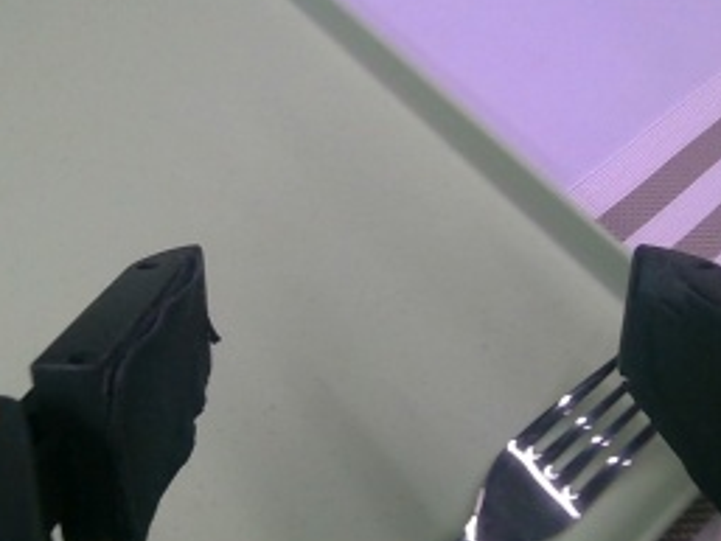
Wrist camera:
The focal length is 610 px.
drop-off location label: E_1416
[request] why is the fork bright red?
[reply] The fork isn't red, it's shiny silver.
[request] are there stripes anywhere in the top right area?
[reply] Yes, there are darker stripes on the purple material at the right.
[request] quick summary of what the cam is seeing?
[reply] A shiny metal fork lies on a pale grey-green tray-like surface with a raised edge, with purple striped material beyond it and dark gripper fingers at both sides.
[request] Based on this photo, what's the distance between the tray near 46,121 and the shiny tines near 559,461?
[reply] 20.4 cm
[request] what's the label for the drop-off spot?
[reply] The drop-off label is E_1416.
